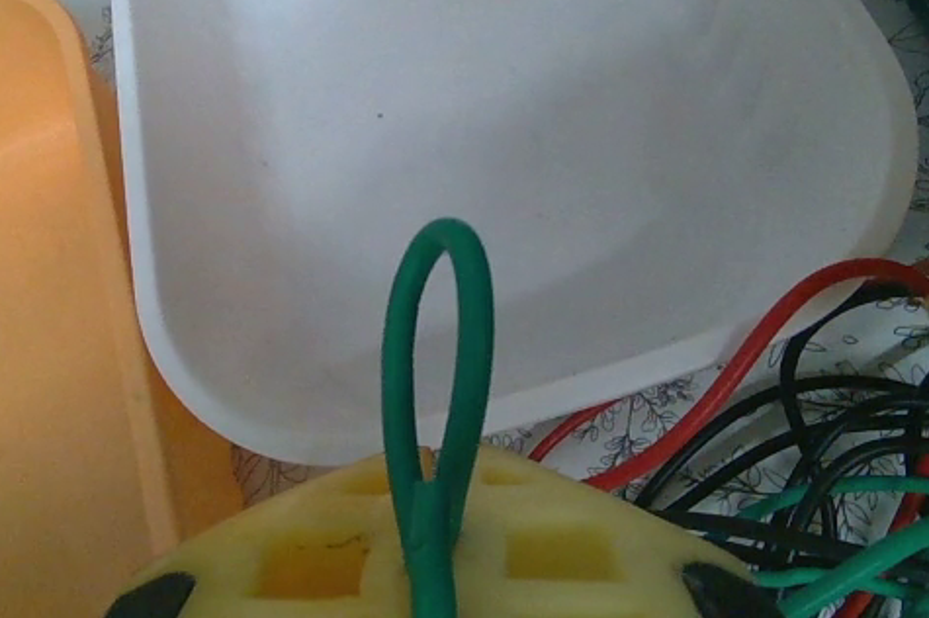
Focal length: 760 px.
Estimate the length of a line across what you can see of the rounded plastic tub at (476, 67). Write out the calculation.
Physical size ~ 17.0 cm
Edges: (120, 109), (897, 58)
Size in the image = sqrt((897 - 120)**2 + (109 - 58)**2) = 779 px
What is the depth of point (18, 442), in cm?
22.5
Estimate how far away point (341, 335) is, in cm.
21.5
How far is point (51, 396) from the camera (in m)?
0.229
